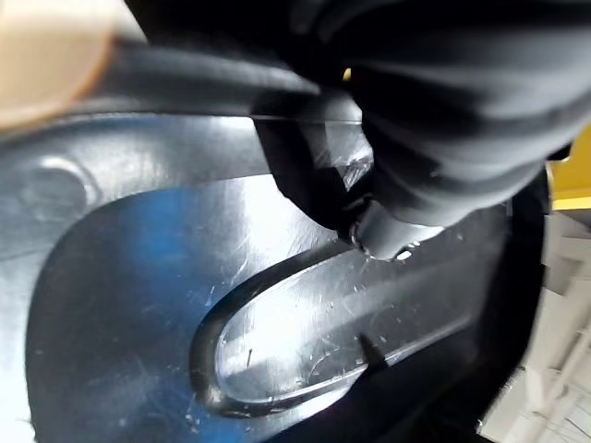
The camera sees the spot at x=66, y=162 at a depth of 66 mm.
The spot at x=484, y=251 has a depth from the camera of 191 mm.
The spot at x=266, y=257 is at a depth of 104 mm.
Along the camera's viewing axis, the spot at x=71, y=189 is 68 mm out.
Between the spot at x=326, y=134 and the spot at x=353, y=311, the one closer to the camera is the spot at x=326, y=134.
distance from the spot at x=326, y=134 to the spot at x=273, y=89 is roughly 26 mm
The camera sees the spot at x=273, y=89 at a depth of 79 mm.
